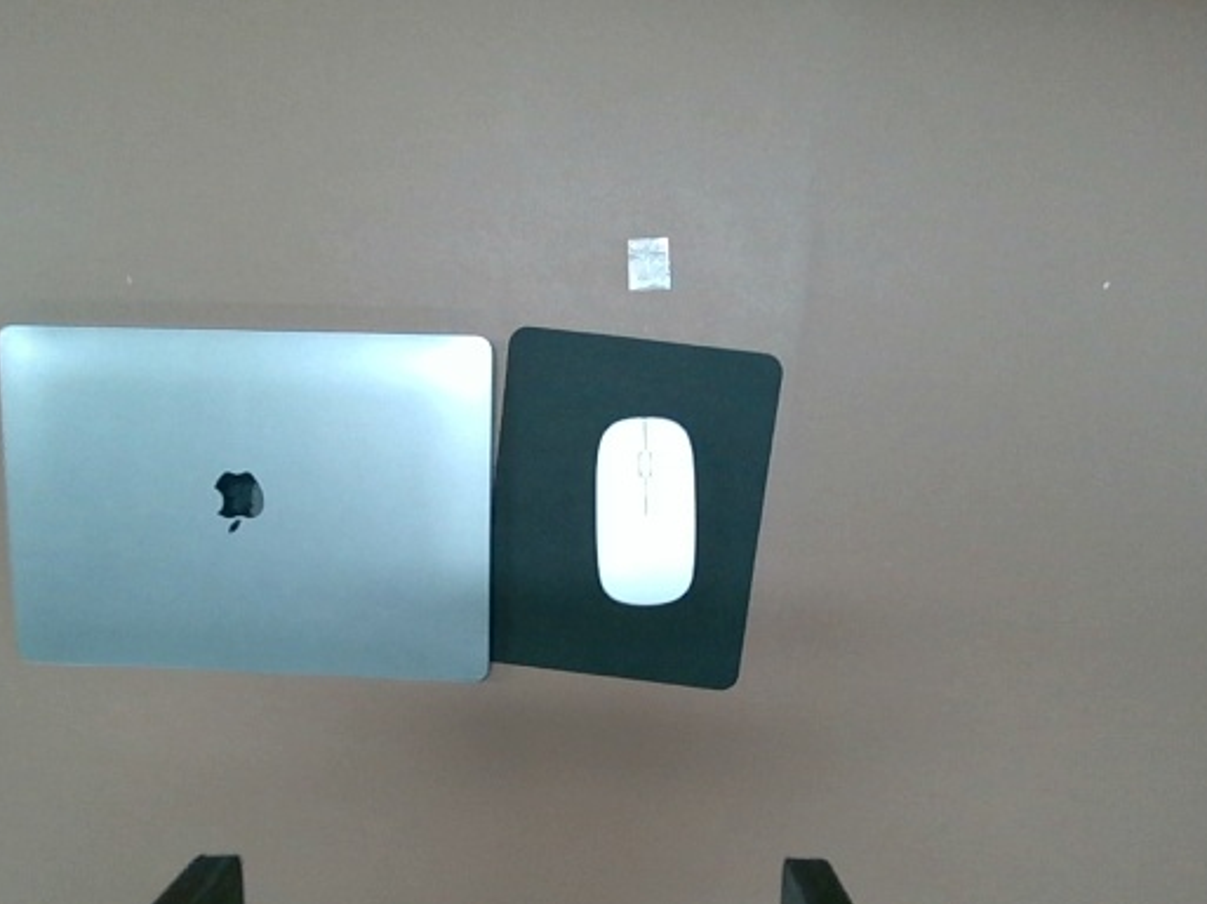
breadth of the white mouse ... 6 cm
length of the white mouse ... 11 cm
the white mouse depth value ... 55 cm
